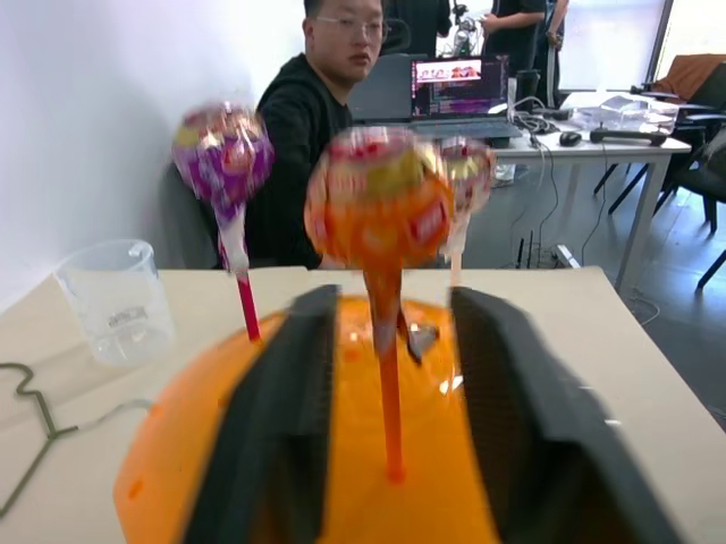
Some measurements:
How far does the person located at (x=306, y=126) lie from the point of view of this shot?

884 millimetres, roughly.

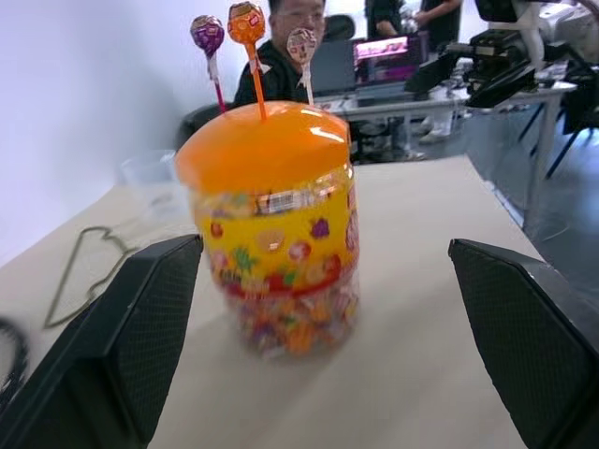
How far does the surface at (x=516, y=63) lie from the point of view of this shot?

363 millimetres, roughly.

